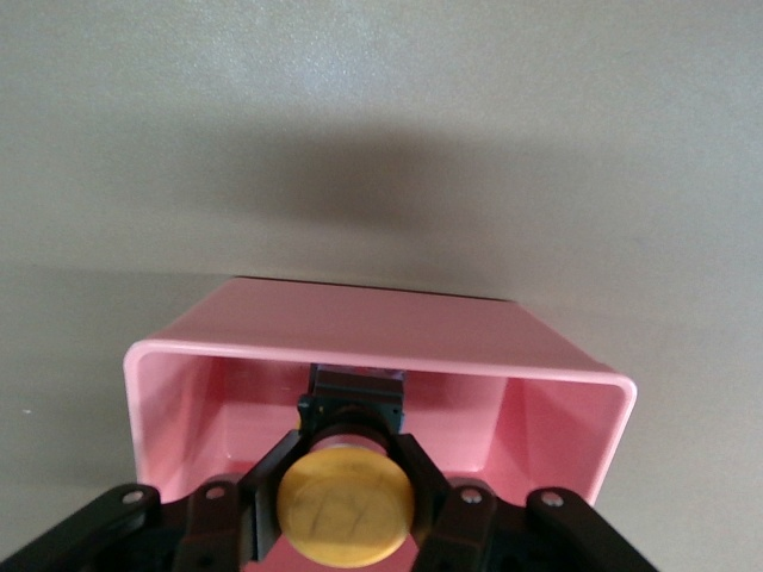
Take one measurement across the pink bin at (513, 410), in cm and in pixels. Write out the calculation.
Physical size ≈ 14.1 cm
Opposite edges: (126, 389), (634, 392)
Apparent size = √((634 − 126)² + (392 − 389)²) = 508 px
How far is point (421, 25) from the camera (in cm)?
15.8
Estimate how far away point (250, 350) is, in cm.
12.1
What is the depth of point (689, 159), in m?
0.182
